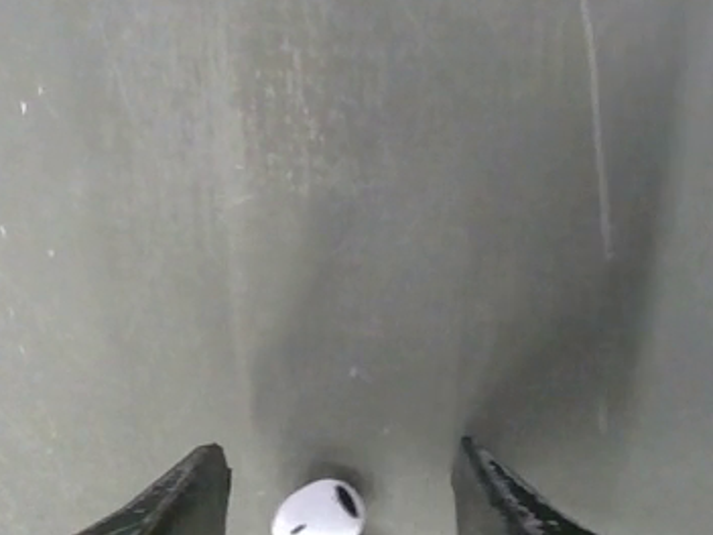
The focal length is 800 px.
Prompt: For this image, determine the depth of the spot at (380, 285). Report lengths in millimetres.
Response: 143 mm

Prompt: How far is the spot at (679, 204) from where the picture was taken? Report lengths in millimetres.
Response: 121 mm

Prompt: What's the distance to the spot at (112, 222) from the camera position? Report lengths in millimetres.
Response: 158 mm

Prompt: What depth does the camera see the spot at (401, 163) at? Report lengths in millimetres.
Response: 134 mm

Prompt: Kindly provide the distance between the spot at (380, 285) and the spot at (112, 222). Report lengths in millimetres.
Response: 56 mm

